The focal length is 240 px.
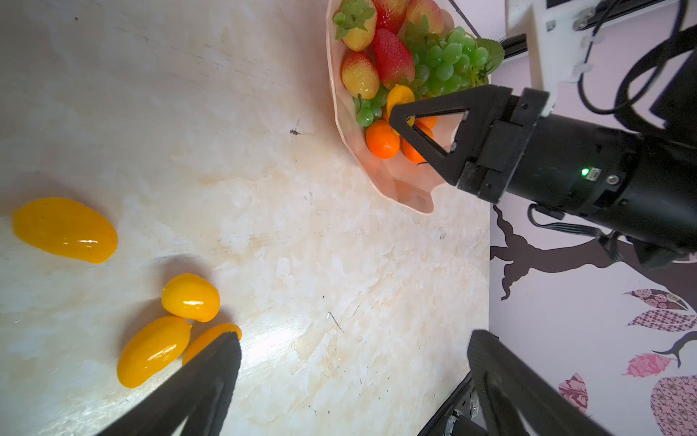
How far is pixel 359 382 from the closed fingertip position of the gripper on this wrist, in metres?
0.249

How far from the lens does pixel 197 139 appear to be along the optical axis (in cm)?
17.4

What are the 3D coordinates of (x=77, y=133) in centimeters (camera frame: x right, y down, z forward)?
(-15.0, -3.9, 13.3)

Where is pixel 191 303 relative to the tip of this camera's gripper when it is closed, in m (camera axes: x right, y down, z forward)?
(-0.103, 0.007, 0.061)

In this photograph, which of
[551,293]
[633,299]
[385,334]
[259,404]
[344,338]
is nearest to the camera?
[259,404]

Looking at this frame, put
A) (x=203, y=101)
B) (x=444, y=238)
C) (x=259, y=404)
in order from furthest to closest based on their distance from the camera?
(x=444, y=238) > (x=259, y=404) > (x=203, y=101)

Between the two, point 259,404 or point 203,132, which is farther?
point 259,404

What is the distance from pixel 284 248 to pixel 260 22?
0.182 metres

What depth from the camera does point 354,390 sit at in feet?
0.956

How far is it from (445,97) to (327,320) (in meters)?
0.226

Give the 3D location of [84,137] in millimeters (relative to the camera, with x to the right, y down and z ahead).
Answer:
(-148, -37, 135)

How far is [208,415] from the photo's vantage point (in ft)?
0.267

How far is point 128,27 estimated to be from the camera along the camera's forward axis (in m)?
0.147

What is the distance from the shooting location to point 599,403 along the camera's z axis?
540 mm

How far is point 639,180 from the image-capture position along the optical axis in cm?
13.8

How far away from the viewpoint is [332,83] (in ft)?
0.653

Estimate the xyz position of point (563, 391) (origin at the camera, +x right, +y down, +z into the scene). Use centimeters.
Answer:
(51.2, 40.9, 58.3)

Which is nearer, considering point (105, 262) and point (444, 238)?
point (105, 262)

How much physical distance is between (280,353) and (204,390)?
0.160 metres

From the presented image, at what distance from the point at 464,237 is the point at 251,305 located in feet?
1.475

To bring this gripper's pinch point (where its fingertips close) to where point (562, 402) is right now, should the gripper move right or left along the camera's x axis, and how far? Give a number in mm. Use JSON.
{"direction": "right", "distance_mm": 52}

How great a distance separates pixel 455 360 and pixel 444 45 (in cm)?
52.1

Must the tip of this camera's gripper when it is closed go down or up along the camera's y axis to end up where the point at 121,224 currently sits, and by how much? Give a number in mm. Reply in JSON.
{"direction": "up", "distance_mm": 42}

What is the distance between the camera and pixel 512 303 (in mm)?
659

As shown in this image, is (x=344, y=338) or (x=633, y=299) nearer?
(x=344, y=338)

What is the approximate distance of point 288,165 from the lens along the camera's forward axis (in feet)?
0.737

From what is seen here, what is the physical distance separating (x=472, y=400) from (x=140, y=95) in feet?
2.315
